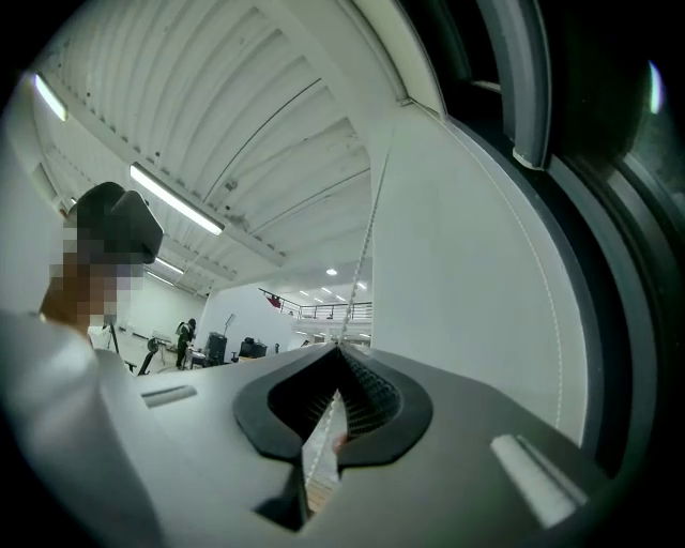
Query: Which object lies further away from the lens, the surface at (363, 184) or the surface at (224, 311)?
Result: surface at (224, 311)
Query: What's the distance between the surface at (292, 252) and the surface at (363, 184) (m)?
Result: 1.41
Query: Which of these two is further from the camera: the surface at (321, 280), the surface at (274, 250)?
Result: surface at (321, 280)
Query: How much distance separates the camera from the surface at (282, 140) (m)?
Result: 0.92
Query: What's the distance to the surface at (242, 252) from the camera position (m)?
Result: 2.30
Query: Camera distance of the surface at (292, 252) (m)?
Result: 2.21
